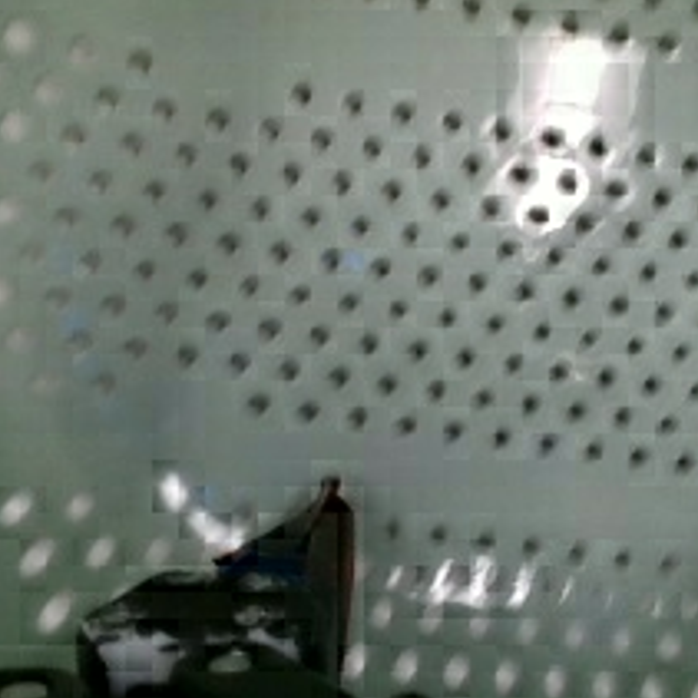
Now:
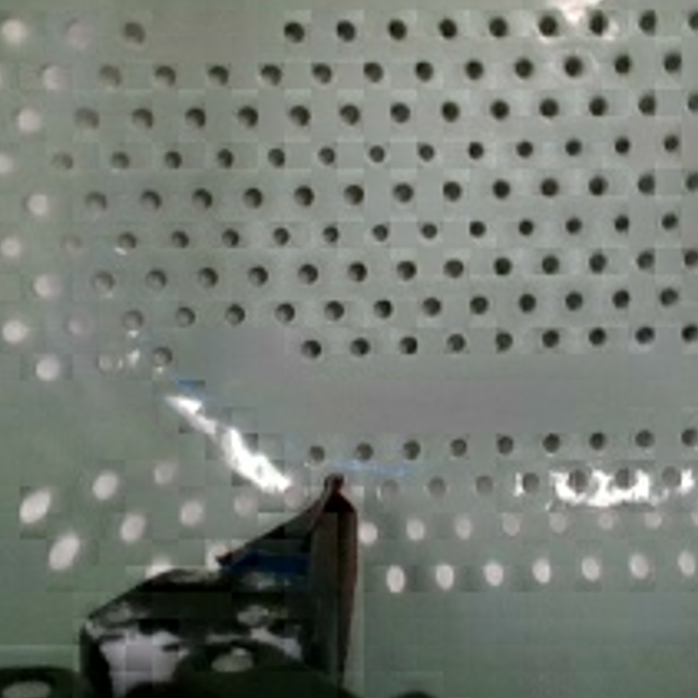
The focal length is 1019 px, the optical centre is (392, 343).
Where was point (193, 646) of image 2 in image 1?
on the gripper
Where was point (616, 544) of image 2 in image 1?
out of view
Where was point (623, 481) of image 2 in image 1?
out of view
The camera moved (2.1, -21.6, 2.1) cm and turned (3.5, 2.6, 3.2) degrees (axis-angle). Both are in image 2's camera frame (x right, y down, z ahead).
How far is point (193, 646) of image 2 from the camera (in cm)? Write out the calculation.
In image 1: it moves with the camera, so can't triangulate
Depth: about 10.7 cm
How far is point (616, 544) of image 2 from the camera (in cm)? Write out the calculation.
In image 1: out of view, so can't triangulate
Depth: about 18.9 cm
